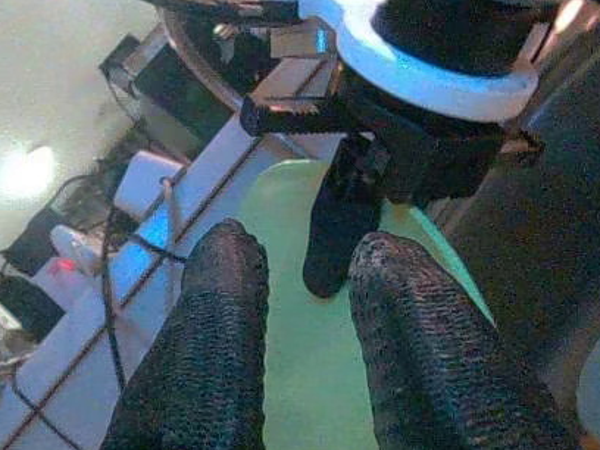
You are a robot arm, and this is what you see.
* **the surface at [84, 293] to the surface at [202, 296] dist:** 56.6 cm
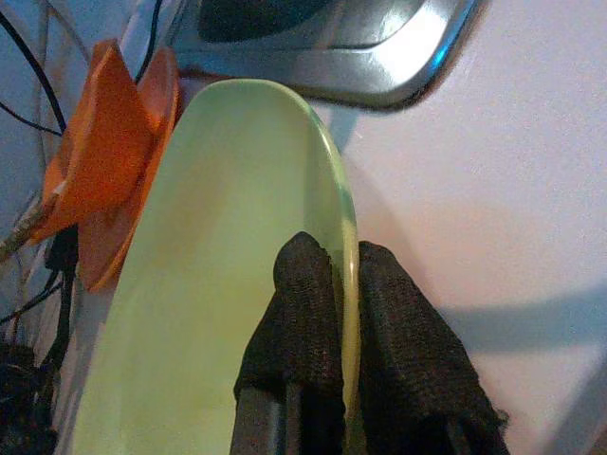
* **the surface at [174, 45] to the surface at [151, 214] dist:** 22.1 cm
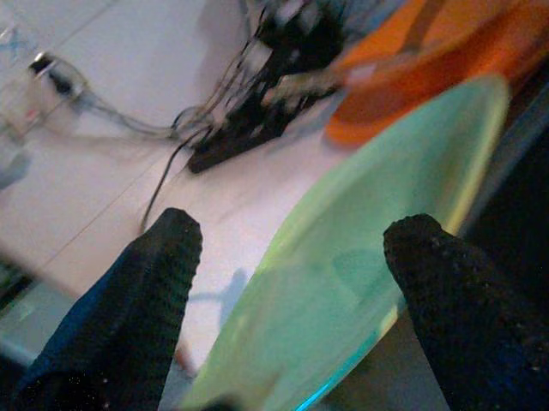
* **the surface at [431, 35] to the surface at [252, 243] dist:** 30.4 cm
